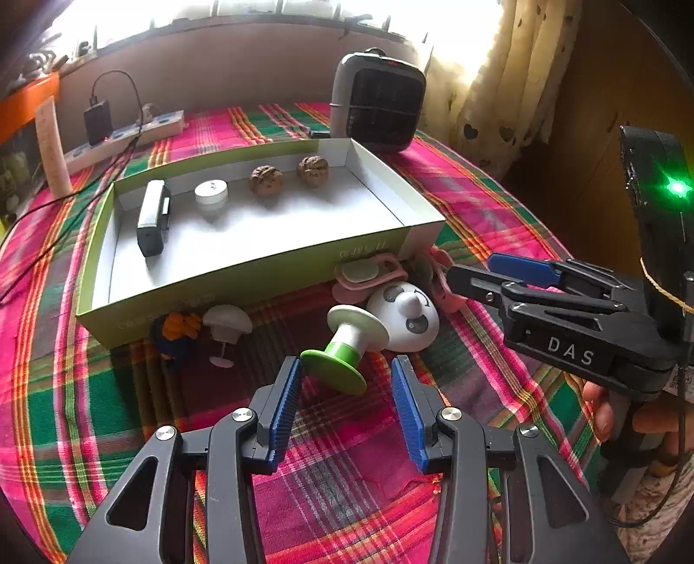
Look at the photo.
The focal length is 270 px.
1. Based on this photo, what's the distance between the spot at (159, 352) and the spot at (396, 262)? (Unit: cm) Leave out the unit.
14.6
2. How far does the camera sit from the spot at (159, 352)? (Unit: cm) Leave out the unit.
10.9
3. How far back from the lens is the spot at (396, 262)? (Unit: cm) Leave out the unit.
16.6
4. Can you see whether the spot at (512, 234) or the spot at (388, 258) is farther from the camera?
spot at (512, 234)
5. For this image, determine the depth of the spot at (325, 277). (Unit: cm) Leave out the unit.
16.3
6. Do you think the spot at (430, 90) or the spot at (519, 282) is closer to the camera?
spot at (519, 282)
